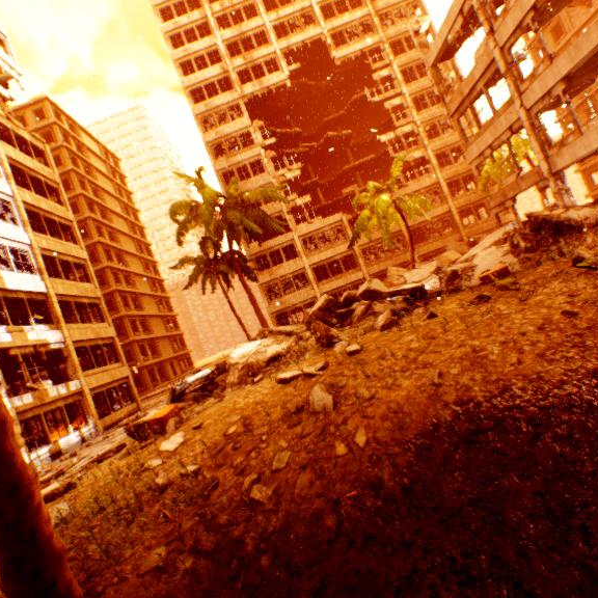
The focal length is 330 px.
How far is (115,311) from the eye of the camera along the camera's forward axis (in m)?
37.6

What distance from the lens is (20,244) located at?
1845 centimetres

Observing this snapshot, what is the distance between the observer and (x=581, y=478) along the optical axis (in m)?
2.95

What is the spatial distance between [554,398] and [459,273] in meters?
5.33

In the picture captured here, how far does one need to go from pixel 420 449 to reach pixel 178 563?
115 inches

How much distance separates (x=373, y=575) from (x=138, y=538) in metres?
2.75

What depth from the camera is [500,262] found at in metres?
7.62

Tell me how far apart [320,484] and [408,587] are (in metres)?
1.31

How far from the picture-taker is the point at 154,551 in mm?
3612

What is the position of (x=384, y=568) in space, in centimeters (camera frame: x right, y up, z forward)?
(77, -242, 293)

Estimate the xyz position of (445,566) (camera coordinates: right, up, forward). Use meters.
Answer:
(1.26, -2.31, 2.82)

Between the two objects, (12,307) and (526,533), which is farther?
(12,307)

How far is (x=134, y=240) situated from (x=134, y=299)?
10395mm

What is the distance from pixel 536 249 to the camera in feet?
22.9

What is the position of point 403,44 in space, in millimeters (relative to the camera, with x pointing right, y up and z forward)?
(10258, 25037, 33565)

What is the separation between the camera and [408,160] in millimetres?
32919

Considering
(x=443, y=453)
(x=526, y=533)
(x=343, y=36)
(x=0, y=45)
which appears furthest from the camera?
(x=343, y=36)

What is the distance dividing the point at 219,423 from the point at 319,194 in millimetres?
37380

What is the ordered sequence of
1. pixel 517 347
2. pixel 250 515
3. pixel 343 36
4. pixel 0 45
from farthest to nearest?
pixel 343 36 → pixel 0 45 → pixel 517 347 → pixel 250 515

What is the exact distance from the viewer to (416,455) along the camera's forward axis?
12.1ft

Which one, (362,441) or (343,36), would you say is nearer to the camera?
(362,441)

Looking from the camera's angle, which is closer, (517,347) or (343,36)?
(517,347)

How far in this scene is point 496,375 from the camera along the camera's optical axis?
4055mm
